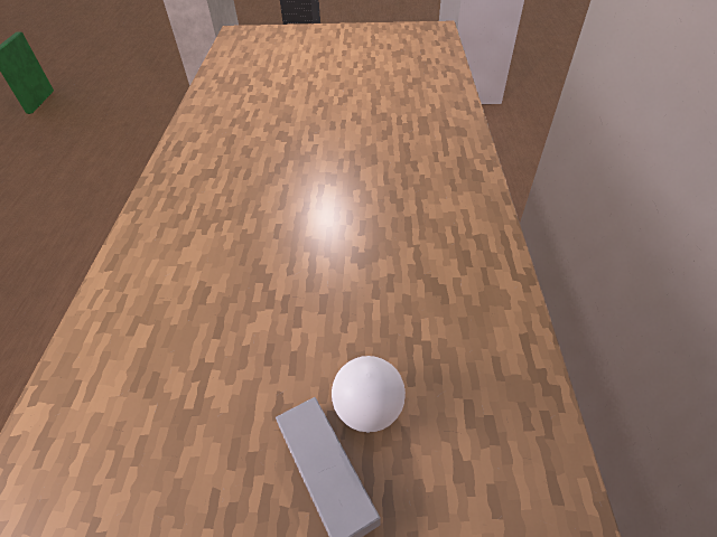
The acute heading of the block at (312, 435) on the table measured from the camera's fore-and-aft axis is 28 deg.
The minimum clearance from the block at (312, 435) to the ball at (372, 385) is 1.0 cm.
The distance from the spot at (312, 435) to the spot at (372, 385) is 7.2 cm.
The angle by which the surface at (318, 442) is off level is 0 deg.
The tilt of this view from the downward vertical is 42 deg.
